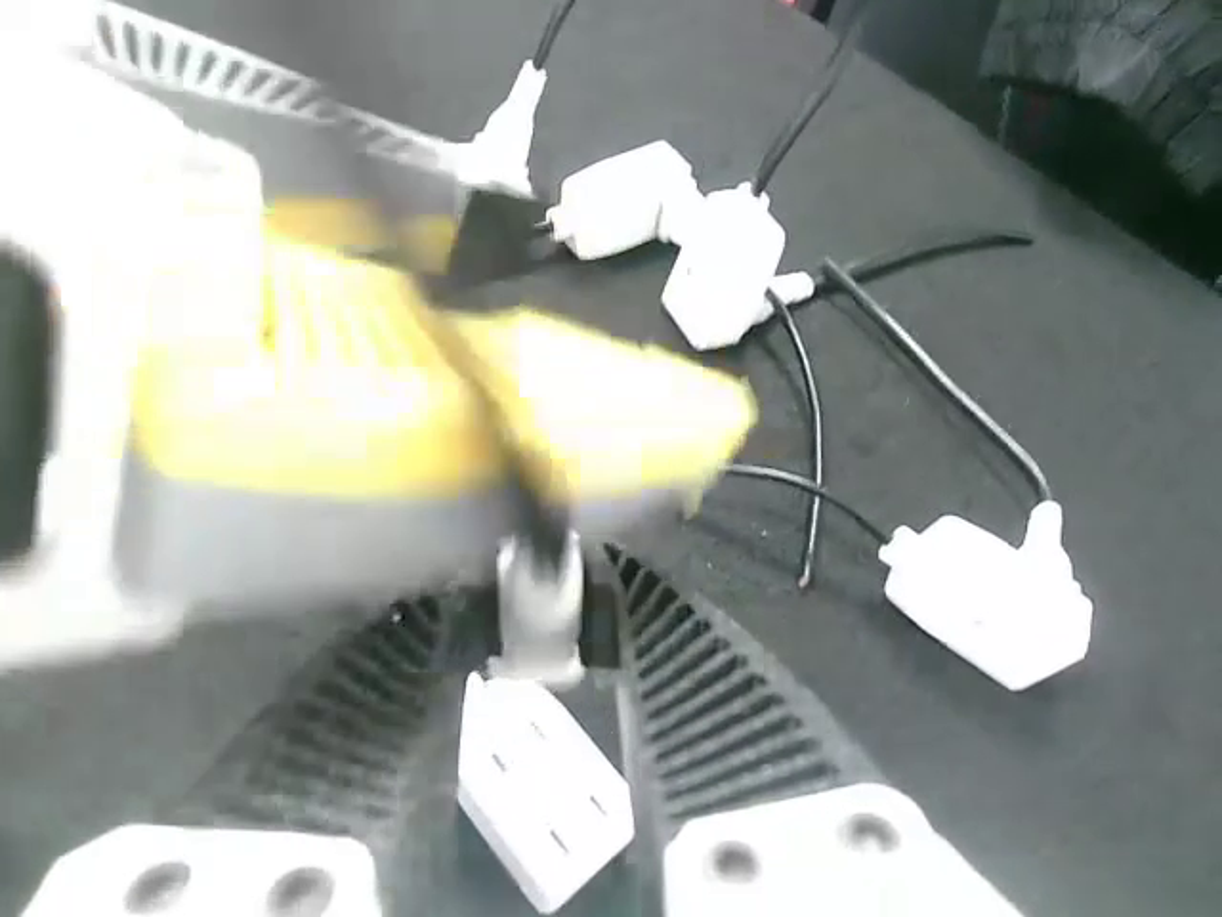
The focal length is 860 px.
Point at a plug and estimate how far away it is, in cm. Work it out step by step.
Location: (984, 595)
Opposite edges: (961, 518), (1019, 690)
Apparent size = sqrt((1019 - 961)^2 + (690 - 518)^2) = 182 px
Real size ≈ 5.1 cm
Depth = focal length * real size / apparent size = 860 * 5.1 / 182 = 24.1 cm
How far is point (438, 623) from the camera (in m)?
0.106
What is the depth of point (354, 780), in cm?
8.4
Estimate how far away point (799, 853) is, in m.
0.074
